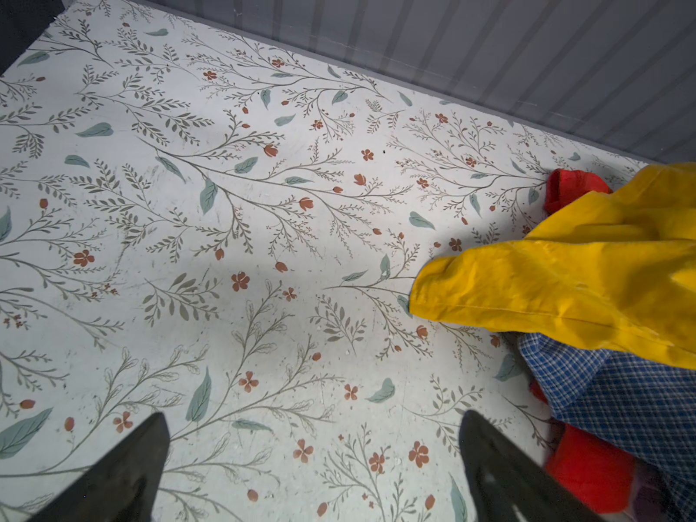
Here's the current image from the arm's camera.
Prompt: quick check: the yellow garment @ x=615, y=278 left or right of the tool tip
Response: The answer is right.

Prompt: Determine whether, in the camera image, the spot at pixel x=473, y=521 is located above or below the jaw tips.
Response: The spot at pixel x=473, y=521 appears below the jaw tips in the camera image.

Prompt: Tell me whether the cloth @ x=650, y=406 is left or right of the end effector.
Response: It's right for the cloth @ x=650, y=406.

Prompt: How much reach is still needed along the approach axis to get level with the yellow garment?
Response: It's 13.8 centimeters.

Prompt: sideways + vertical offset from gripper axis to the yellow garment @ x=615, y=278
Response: Shift 24.4 centimeters right and 2.8 centimeters down.

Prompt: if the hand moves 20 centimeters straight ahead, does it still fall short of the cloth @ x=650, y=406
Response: No.

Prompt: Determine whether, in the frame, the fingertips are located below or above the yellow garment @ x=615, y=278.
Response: The fingertips appear below the yellow garment @ x=615, y=278 in the frame.

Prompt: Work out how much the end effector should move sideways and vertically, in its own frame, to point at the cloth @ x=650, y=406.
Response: It's 25.0 centimeters right and 9.8 centimeters down.

